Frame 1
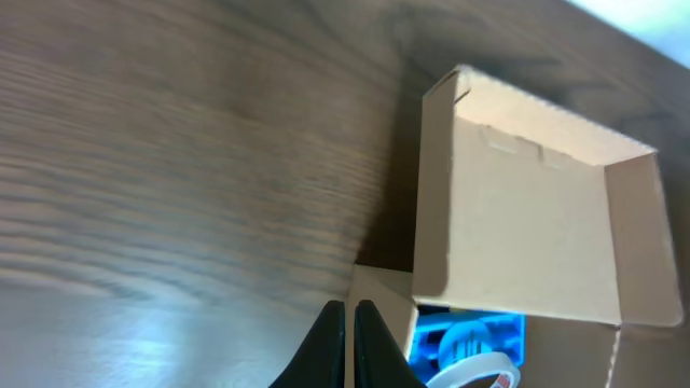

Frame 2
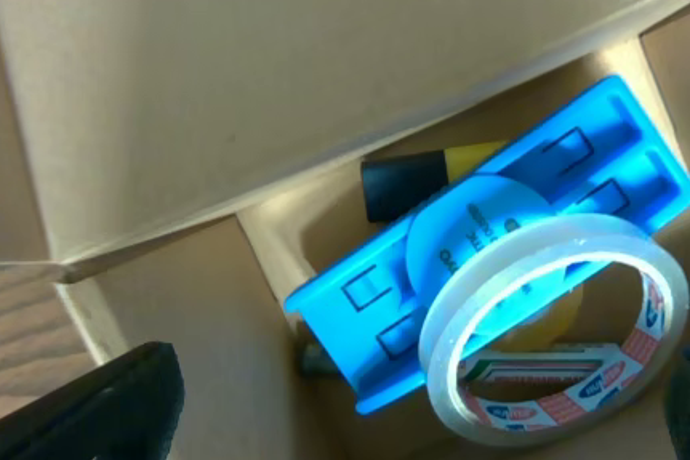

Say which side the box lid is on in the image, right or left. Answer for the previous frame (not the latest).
right
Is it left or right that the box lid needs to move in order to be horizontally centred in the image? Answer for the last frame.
right
